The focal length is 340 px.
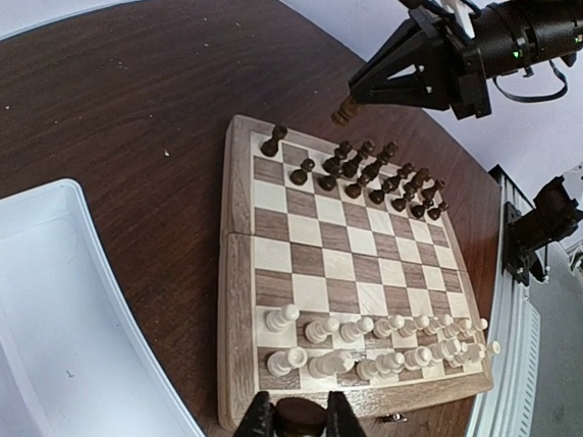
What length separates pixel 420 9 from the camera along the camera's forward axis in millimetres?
233

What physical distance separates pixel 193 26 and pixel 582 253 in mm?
951

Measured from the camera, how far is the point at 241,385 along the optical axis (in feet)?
0.660

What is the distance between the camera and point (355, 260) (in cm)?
30.2

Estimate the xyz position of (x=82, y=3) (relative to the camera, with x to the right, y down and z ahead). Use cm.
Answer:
(-31.2, -32.2, 37.9)

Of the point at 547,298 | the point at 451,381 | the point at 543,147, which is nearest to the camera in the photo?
the point at 451,381

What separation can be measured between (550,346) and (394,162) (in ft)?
1.323

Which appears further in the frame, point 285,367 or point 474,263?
point 474,263

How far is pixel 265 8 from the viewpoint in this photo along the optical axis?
1.963ft

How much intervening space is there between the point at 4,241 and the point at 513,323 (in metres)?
0.584

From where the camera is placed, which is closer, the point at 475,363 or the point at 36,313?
the point at 36,313

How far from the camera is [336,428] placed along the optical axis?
0.230 feet

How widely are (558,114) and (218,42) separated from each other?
2.202 ft

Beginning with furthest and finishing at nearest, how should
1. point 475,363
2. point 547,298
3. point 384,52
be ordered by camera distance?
point 547,298 → point 475,363 → point 384,52

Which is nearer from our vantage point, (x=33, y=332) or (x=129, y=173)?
(x=33, y=332)

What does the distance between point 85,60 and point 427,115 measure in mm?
607

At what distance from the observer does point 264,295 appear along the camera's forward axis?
0.802ft

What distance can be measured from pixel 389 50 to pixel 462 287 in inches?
10.44

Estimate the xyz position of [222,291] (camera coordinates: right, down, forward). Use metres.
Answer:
(-0.050, 0.053, 0.241)

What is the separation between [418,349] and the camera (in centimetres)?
26.3

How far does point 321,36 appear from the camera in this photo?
628 mm

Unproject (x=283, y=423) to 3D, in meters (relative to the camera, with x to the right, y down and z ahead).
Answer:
(-0.002, 0.054, 0.080)

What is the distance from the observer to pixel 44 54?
300 mm
